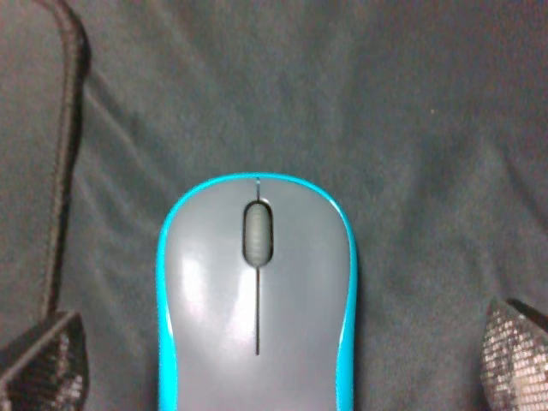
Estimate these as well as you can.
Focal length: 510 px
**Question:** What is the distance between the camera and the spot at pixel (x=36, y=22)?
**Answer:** Approx. 0.161 meters

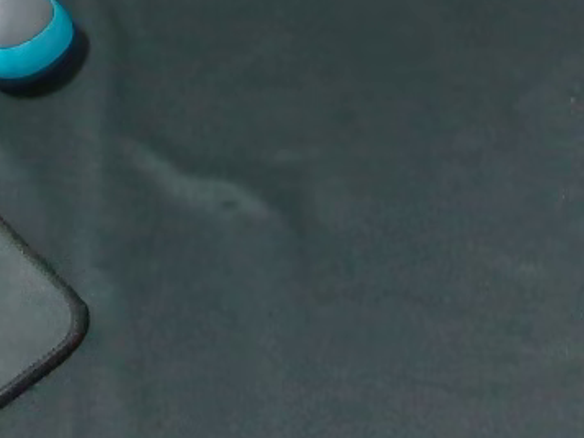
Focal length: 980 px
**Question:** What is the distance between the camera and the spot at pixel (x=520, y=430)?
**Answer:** Approx. 0.375 meters

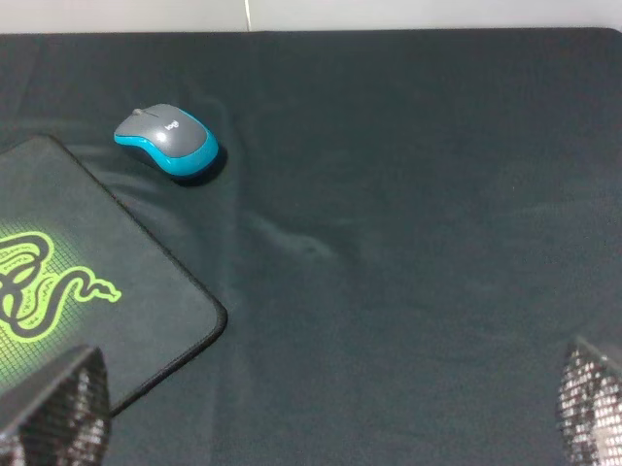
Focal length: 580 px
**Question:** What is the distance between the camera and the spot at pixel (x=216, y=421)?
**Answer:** Approx. 0.356 meters

